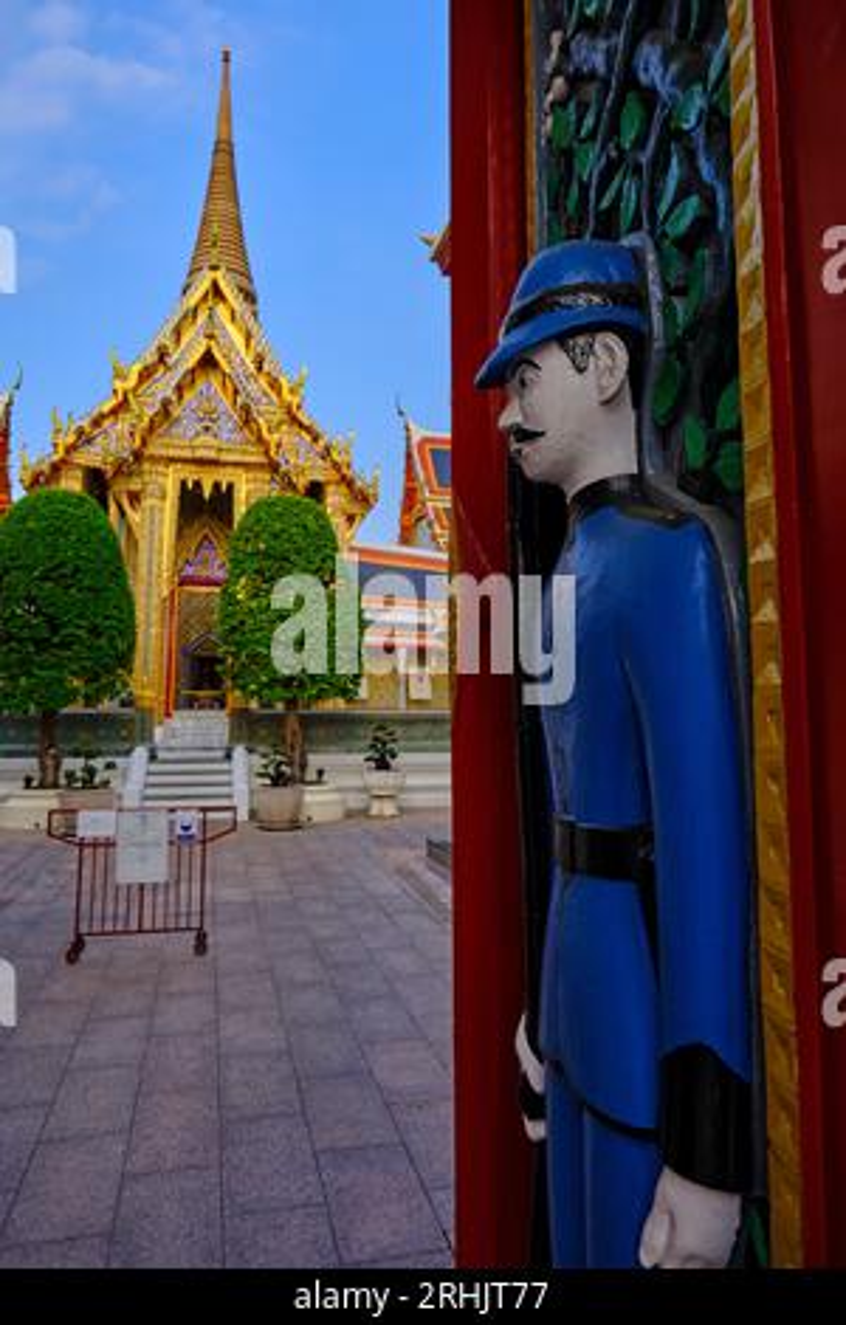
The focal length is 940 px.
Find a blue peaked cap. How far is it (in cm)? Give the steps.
Location: (568, 300)
Endpoints: (477, 376), (635, 257)
Size in pixels = √((635 - 477)² + (376 - 257)²) = 198 px
Real size ≈ 20.5 cm
Distance = focal length · real size / size in pixels = 940 · 20.5 / 198 = 97.3 cm
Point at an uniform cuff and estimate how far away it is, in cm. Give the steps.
Location: (706, 1120)
Endpoints: (686, 1047), (723, 1191)
Size in pixels = √((723 - 686)² + (1191 - 1047)²) = 149 px
Real size ≈ 13.0 cm
Distance = focal length · real size / size in pixels = 940 · 13.0 / 149 = 82.0 cm
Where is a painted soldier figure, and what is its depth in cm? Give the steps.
Location: (630, 802)
Endpoints: (587, 243), (664, 1258)
Size in pixels = √((664 - 587)² + (1258 - 243)²) = 1018 px
Real size ≈ 99.6 cm
Distance = focal length · real size / size in pixels = 940 · 99.6 / 1018 = 92.0 cm
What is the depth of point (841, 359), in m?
0.753
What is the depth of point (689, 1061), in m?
0.833
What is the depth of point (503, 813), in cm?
123.5
